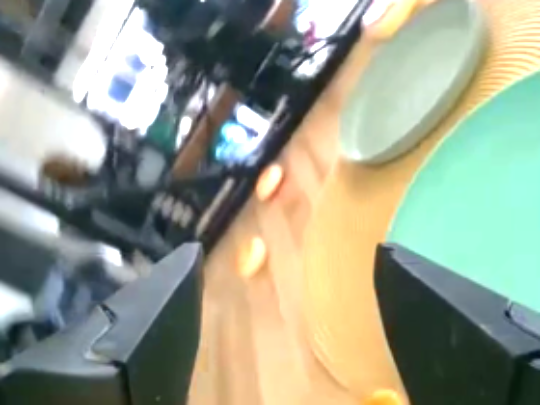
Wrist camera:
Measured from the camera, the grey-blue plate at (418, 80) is 18.2 in away.
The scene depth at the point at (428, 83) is 17.4 in.
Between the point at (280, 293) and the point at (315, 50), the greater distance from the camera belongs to the point at (315, 50).
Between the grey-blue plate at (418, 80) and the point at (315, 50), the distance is 12.7 in.
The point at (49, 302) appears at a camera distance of 35.7 in.
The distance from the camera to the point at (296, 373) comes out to 16.0 in.
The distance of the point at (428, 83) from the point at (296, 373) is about 11.2 in.
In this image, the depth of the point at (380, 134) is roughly 18.8 in.
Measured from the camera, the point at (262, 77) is 28.3 in away.
